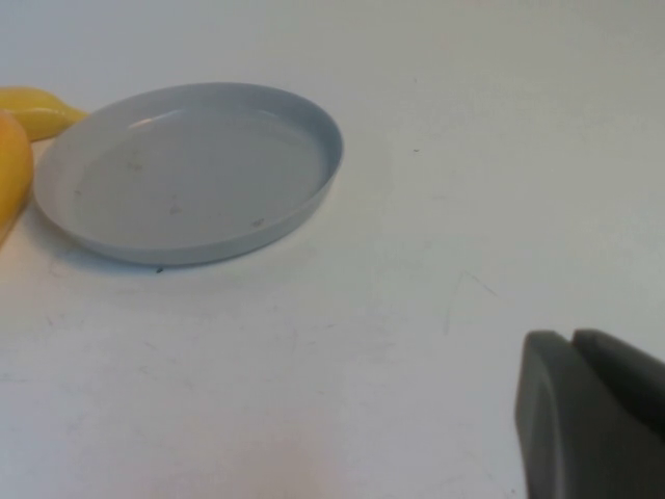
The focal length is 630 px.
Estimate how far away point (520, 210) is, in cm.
38.8
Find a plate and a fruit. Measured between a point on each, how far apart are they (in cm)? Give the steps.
Plate: pixel (190, 174), depth ≈ 41.8 cm
Fruit: pixel (37, 109), depth ≈ 44.1 cm
Offset across the image ≈ 12.0 cm
Depth offset = 44.1 − 41.8 = 2.3 cm
Total distance = √(offset across the image² + depth offset²) = √(12.0² + 2.3²) = 12.2 cm
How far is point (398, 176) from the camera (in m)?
0.419
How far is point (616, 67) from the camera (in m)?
0.536
